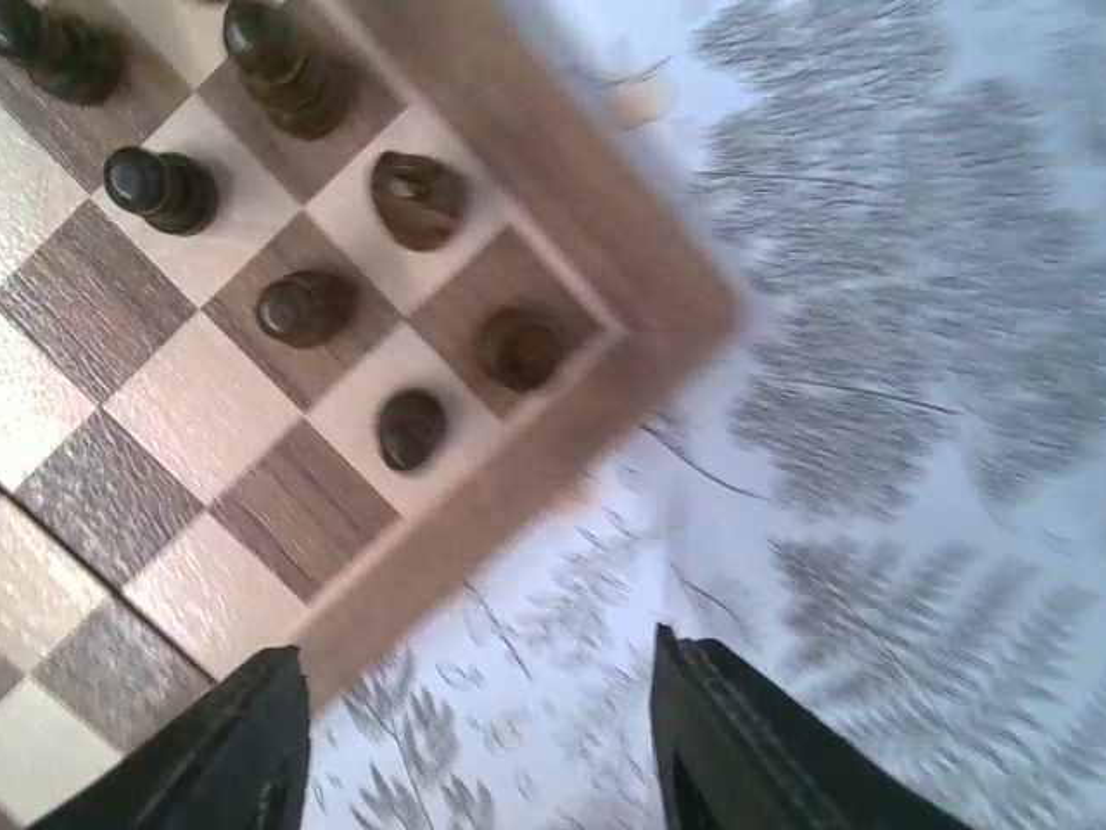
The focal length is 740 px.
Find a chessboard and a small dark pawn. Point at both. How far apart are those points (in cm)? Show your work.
Chessboard: at (76, 502), depth ≈ 15.9 cm
Small dark pawn: at (413, 415), depth ≈ 15.4 cm
Offset across the image ≈ 7.6 cm
Depth offset = 15.9 − 15.4 = 0.5 cm
Distance = √(offset across the image² + depth offset²) = √(7.6² + 0.5²) = 7.6 cm
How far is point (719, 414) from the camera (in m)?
0.190
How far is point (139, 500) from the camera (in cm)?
16.0
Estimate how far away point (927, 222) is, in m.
0.184
